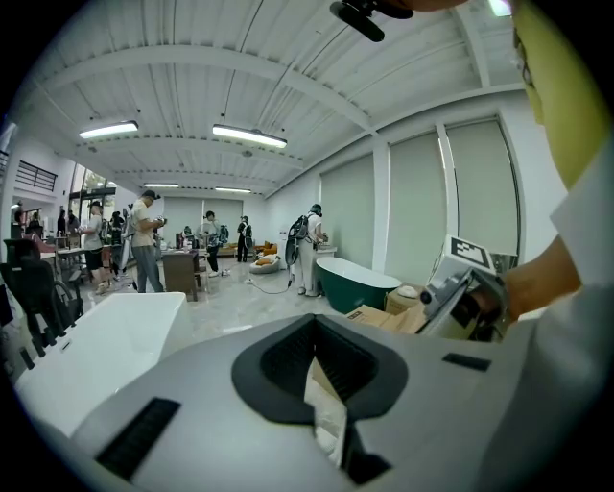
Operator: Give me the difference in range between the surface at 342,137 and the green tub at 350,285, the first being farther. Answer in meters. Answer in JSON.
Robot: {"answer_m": 0.55}
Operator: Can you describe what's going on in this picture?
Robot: A fisheye view past a gripper's dark jaws shows a bright, white-walled room where several people stand around among furniture, while an arm at the right holds another device.
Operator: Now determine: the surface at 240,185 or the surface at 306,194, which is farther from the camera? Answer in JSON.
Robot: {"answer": "surface at 240,185"}
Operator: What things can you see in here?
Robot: There are several people, a bathtub, cardboard, desks, a chair, ceiling lights and gripper jaws.
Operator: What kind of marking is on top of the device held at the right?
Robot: A black and white square marker pattern.
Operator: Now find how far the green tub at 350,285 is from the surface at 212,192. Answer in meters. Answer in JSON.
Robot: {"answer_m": 5.21}
